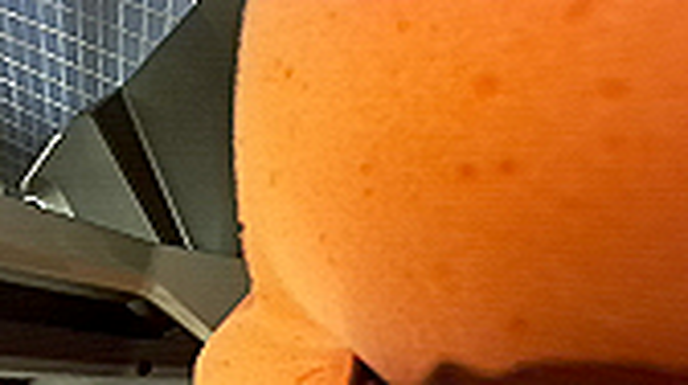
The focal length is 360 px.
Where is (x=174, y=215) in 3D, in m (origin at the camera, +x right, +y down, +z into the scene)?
(-0.189, 0.023, 0.421)

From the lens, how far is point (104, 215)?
0.426 metres

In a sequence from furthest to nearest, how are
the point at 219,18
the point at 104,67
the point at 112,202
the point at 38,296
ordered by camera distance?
1. the point at 104,67
2. the point at 112,202
3. the point at 219,18
4. the point at 38,296

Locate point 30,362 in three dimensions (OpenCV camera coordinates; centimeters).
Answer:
(-15.0, 8.3, 17.5)

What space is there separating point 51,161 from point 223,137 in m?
0.248

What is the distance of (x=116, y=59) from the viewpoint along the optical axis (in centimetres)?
70.3

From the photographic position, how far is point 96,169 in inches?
16.17

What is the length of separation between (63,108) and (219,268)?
31.80 inches

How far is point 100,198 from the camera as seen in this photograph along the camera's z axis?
0.421 m

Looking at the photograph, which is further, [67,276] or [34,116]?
[34,116]

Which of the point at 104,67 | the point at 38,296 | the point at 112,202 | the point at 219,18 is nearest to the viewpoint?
the point at 38,296

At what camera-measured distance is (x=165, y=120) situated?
403 mm

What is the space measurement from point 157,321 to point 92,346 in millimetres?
35

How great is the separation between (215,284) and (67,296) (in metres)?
0.081

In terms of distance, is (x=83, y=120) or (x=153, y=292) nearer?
(x=153, y=292)

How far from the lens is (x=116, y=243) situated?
210mm

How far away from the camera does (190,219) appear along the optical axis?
414mm

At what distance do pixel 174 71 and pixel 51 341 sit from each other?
0.288 m

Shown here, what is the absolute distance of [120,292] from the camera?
206 mm

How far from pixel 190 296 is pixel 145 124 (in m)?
0.277

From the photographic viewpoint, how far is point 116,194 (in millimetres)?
408

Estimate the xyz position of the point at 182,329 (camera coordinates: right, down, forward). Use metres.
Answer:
(-0.097, 0.086, 0.227)

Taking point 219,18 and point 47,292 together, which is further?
point 219,18
